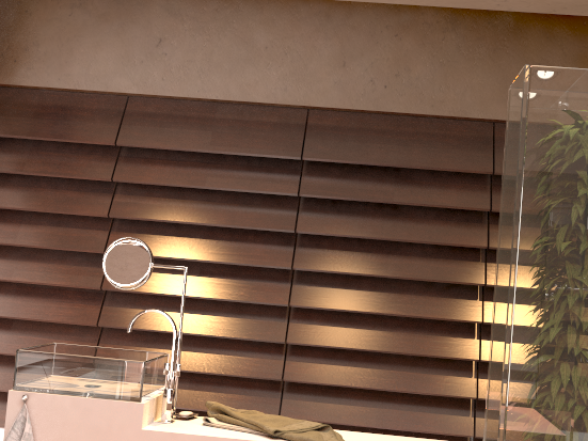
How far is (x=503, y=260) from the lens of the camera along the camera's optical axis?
9.83 ft

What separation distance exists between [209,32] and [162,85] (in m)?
0.38

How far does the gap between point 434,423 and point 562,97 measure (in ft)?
7.76

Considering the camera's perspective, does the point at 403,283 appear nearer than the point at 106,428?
No

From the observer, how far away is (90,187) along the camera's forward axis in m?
5.05

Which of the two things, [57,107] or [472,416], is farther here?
[57,107]

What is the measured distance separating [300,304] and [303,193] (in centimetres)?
57

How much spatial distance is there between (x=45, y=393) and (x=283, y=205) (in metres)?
2.21

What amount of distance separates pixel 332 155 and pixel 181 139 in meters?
0.80

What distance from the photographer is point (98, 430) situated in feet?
9.53

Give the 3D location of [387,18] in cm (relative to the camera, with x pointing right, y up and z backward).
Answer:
(49, 106, -496)

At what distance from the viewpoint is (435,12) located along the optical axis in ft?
16.2

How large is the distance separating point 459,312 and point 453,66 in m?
1.27

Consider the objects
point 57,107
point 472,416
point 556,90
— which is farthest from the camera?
point 57,107

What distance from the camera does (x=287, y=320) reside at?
489 cm

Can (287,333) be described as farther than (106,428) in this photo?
Yes

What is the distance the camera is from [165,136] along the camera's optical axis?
196 inches

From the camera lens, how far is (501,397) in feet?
9.20

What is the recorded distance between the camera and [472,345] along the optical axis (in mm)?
4773

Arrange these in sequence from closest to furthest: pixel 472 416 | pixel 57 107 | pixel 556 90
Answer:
pixel 556 90 → pixel 472 416 → pixel 57 107

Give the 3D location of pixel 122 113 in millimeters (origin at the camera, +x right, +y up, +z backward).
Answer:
(-919, 572, -5077)

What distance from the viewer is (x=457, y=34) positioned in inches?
194

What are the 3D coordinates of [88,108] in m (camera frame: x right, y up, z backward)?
(-1.11, 0.60, -5.10)
